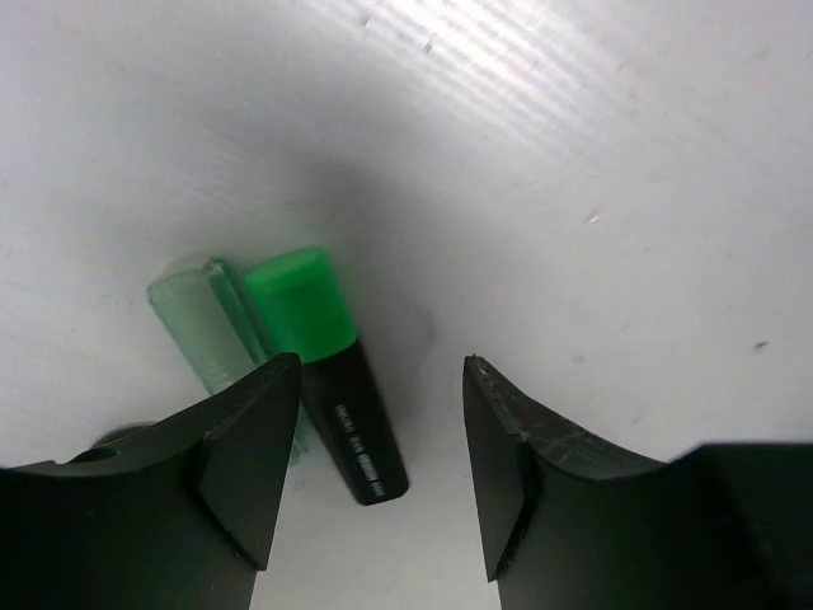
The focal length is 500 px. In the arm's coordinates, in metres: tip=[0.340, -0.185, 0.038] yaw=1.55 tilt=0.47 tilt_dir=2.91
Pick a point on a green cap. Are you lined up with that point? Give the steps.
Green cap: pixel (304, 305)
Spot straight below the gripper: (374, 325)
Error right in the image ≈ -0.021 m
Error up in the image ≈ 0.016 m
Image right, in the arm's axes = (cos(yaw), sin(yaw)) = (cos(1.55), sin(1.55)) = (0.021, 1.000)
Image up, in the arm's axes = (-sin(yaw), cos(yaw)) = (-1.000, 0.021)
Move = error right × image right + error up × image up = -0.021 × (0.021, 1.000) + 0.016 × (-1.000, 0.021) = (-0.016, -0.021) m
New position = tip + move = (0.340, -0.185) + (-0.016, -0.021) = (0.324, -0.206) m
Length of the move = √((-0.016)² + (-0.021)²) = 0.026 m
Lined up (within 0.02 m)? 0.026 ≥ 0.02, so no
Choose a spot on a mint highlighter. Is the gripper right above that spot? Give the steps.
Mint highlighter: pixel (203, 333)
Spot straight below the gripper: (374, 325)
Error right in the image ≈ -0.055 m
Error up in the image ≈ 0.005 m
Image right, in the arm's axes = (cos(yaw), sin(yaw)) = (cos(1.55), sin(1.55)) = (0.021, 1.000)
Image up, in the arm's axes = (-sin(yaw), cos(yaw)) = (-1.000, 0.021)
Move = error right × image right + error up × image up = -0.055 × (0.021, 1.000) + 0.005 × (-1.000, 0.021) = (-0.006, -0.055) m
New position = tip + move = (0.340, -0.185) + (-0.006, -0.055) = (0.334, -0.240) m
Length of the move = √((-0.006)² + (-0.055)²) = 0.055 m
Lined up (within 0.02 m)? 0.055 ≥ 0.02, so no
